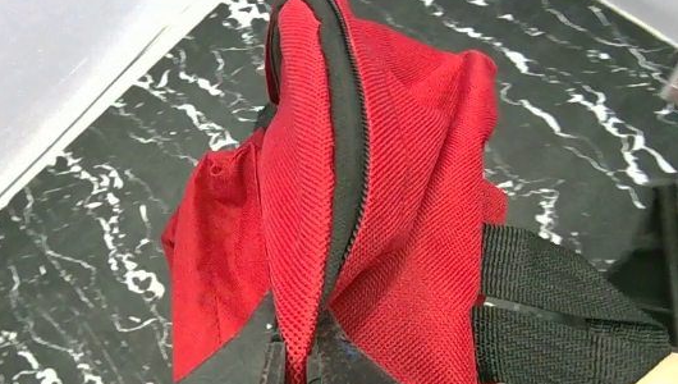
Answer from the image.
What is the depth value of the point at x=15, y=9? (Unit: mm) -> 483 mm.
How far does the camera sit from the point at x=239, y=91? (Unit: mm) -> 596 mm.
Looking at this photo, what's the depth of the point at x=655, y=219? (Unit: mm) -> 320 mm.
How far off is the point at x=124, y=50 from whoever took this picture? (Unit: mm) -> 606 mm.
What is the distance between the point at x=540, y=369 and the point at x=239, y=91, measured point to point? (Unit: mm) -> 492 mm.
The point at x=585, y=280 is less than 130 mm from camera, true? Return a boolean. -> False
